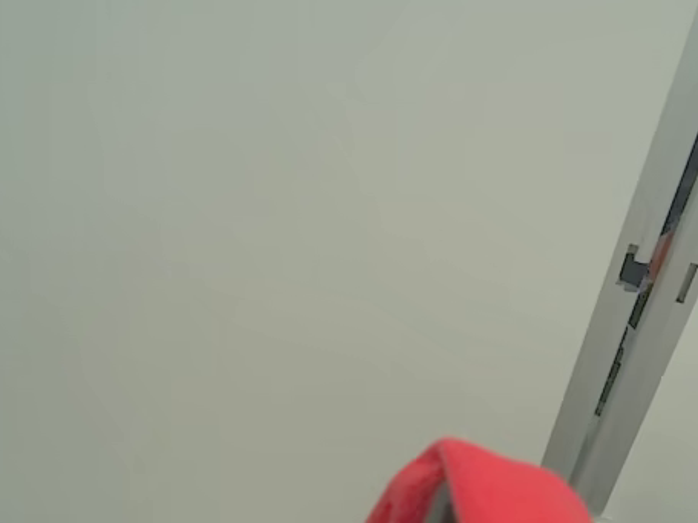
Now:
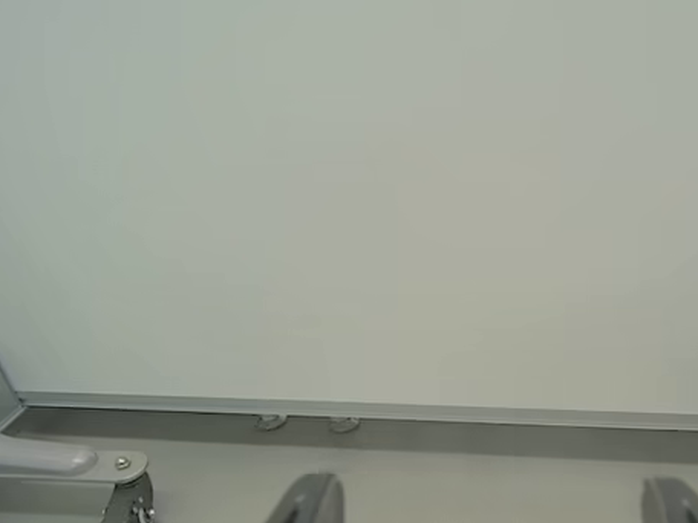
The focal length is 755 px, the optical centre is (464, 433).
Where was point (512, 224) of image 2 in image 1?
[181, 387]
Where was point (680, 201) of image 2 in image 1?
[342, 405]
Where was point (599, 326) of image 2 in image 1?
[255, 498]
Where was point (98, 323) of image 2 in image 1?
out of view
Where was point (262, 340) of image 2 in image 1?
out of view
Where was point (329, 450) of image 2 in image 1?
out of view
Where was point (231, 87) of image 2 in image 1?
out of view
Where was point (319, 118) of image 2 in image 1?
out of view
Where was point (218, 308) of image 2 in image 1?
out of view
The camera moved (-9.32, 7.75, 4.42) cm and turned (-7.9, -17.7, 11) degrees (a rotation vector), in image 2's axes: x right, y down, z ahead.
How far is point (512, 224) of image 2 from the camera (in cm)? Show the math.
Same point in image 1: (181, 387)
Lens distortion: small
With the camera's turn undone = (181, 387) rotated by (7.9, 17.7, -11) degrees = (410, 318)
Disparity in x = 410 - 512 = -102 px
Pixels from centre = 410 - 464 = -54 px
Depth = (focal length · move right - pixels from centre · move ahead) / disparity = (755 · (-9.32) - (-54) · 4.42) / (-102) = (-7036.6 - (-238.68)) / (-102) = -6797.92 / (-102) = 66.6 cm
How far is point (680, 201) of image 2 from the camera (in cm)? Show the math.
Same point in image 1: (342, 405)
Lens distortion: small
With the camera's turn undone = (342, 405) rotated by (7.9, 17.7, -11) degrees = (563, 301)
Disparity in x = 563 - 680 = -117 px
Pixels from centre = 563 - 464 = 99 px
Depth = (focal length · move right - pixels from centre · move ahead) / disparity = (755 · (-9.32) - 99 · 4.42) / (-117) = (-7036.6 - 437.58) / (-117) = -7474.18 / (-117) = 63.9 cm
